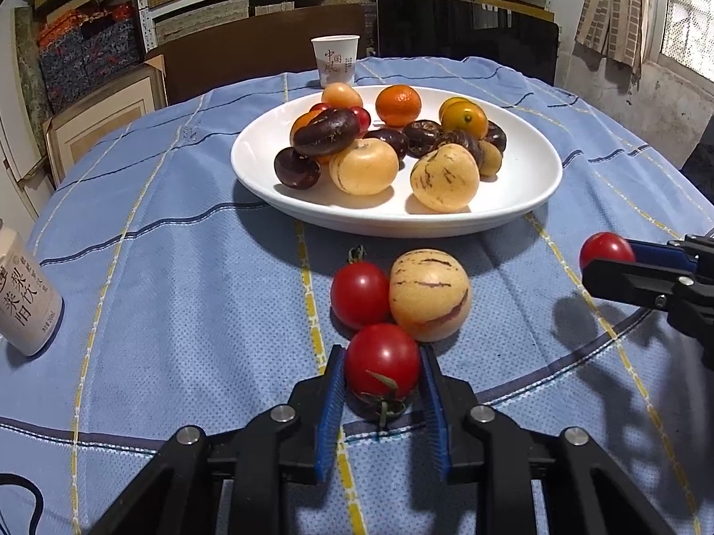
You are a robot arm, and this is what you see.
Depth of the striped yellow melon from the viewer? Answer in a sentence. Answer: The distance between the camera and the striped yellow melon comes out to 12.1 cm.
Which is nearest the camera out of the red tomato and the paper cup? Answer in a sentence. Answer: Comparing the red tomato and the paper cup, the smaller distance from the camera belongs to the red tomato.
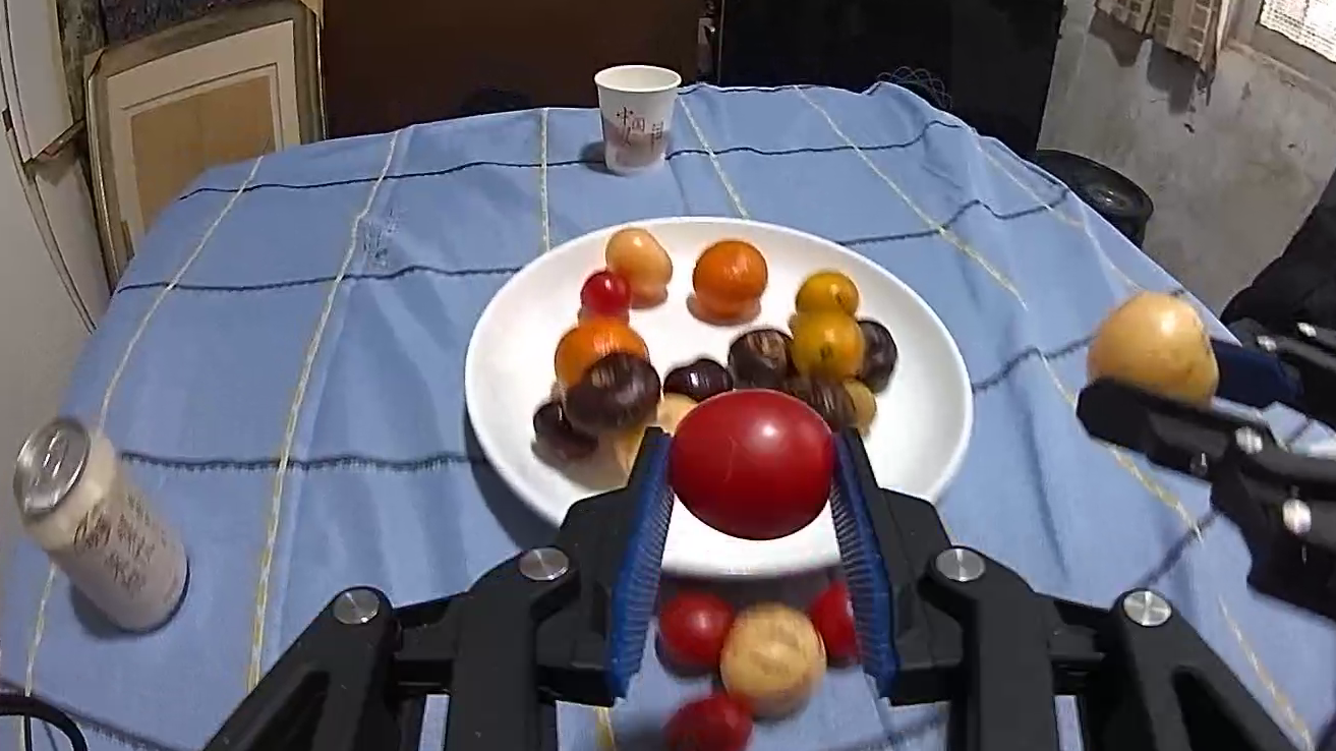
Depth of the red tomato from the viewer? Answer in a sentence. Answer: The distance between the camera and the red tomato comes out to 10.6 cm.
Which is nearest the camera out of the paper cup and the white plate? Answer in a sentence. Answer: Comparing the paper cup and the white plate, the smaller distance from the camera belongs to the white plate.
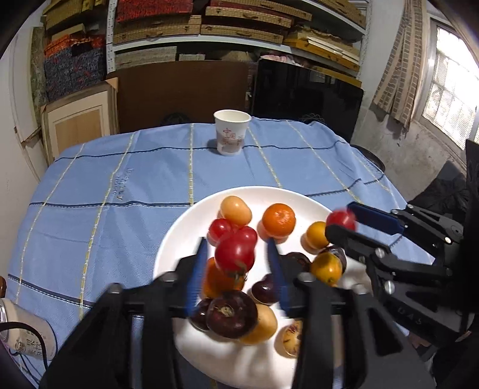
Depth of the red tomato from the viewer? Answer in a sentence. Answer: The distance between the camera and the red tomato comes out to 10.3 cm.
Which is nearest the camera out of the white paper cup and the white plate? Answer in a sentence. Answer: Comparing the white paper cup and the white plate, the smaller distance from the camera belongs to the white plate.
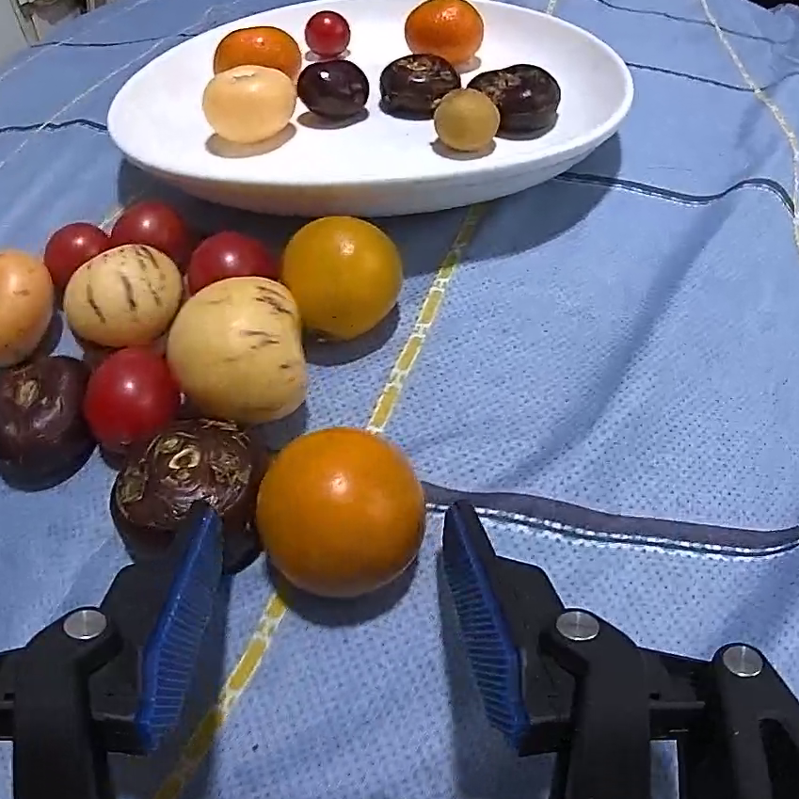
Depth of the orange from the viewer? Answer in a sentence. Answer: The distance between the camera and the orange comes out to 11.3 cm.
